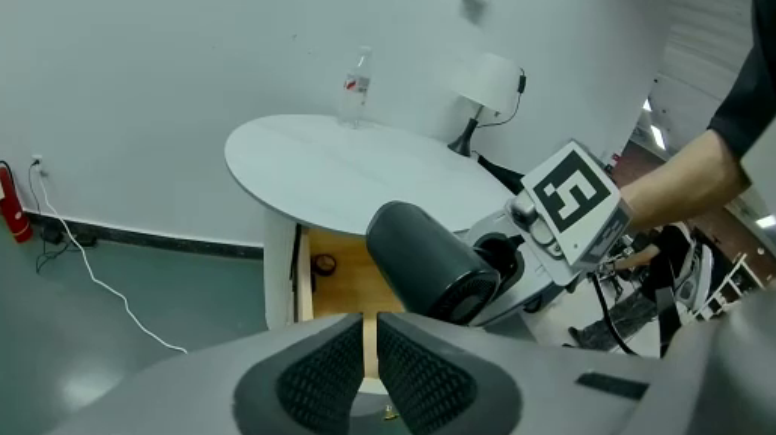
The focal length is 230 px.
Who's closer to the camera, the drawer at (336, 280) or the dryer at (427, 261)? That would be the dryer.
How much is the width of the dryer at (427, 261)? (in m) Something like 0.067 meters.
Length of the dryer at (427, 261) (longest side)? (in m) That's around 0.122 meters.
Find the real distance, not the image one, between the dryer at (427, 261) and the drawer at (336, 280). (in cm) Just about 37.4 centimeters.
